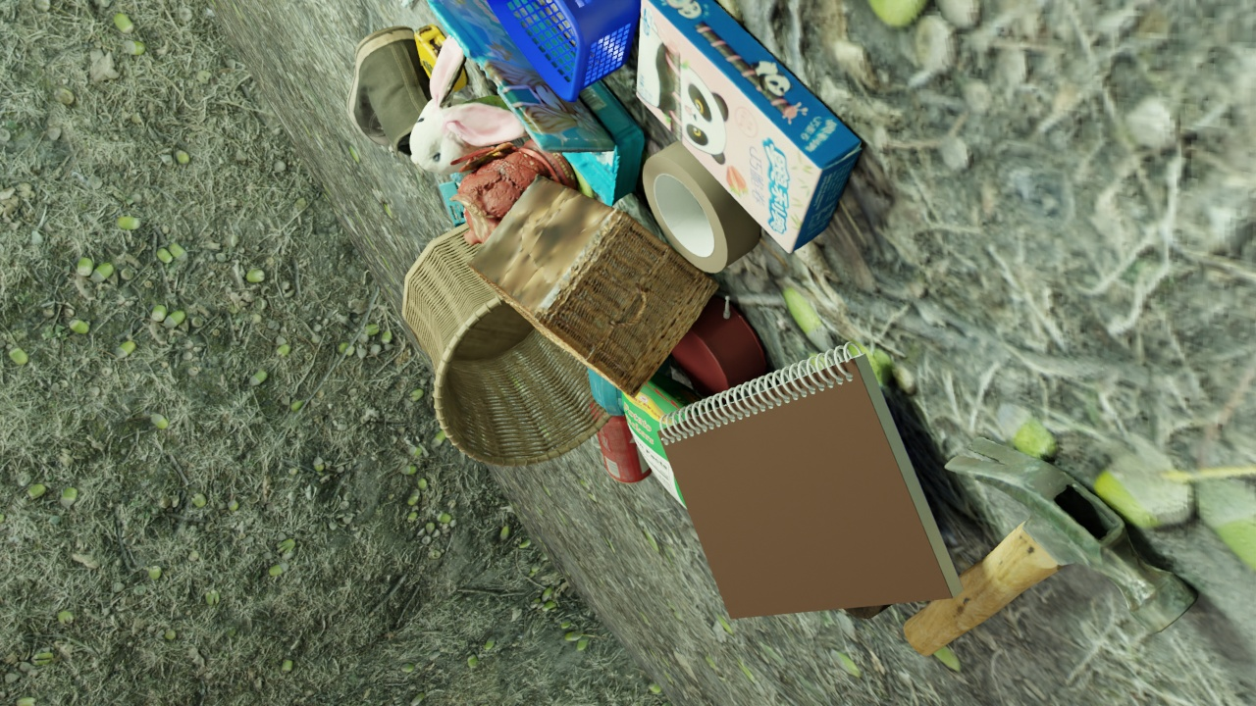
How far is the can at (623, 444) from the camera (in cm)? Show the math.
Opposite edges: (610, 416), (640, 481)
True size ~ 8.9 cm
Apparent size = sqrt((640 - 610)**2 + (481 - 416)**2) = 72 px
Focal length ~ 900 px
Distance from the camera = focal length * true size / apparent size = 900 * 8.9 / 72 = 111.2 cm
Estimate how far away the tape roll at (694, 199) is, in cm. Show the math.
Opposite edges: (646, 160), (739, 258)
True size ~ 9.5 cm
Apparent size = sqrt((739 - 646)**2 + (258 - 160)**2) = 135 px
Distance from the camera = focal length * true size / apparent size = 900 * 9.5 / 135 = 63.3 cm
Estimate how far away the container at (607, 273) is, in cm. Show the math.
Opposite edges: (505, 214), (677, 345)
True size ~ 18.0 cm
Apparent size = sqrt((677 - 505)**2 + (345 - 214)**2) = 216 px
Distance from the camera = focal length * true size / apparent size = 900 * 18.0 / 216 = 75.0 cm
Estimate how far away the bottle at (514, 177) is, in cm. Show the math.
Opposite edges: (465, 236), (575, 173)
True size ~ 12.0 cm
Apparent size = sqrt((575 - 465)**2 + (236 - 173)**2) = 127 px
Distance from the camera = focal length * true size / apparent size = 900 * 12.0 / 127 = 85.0 cm
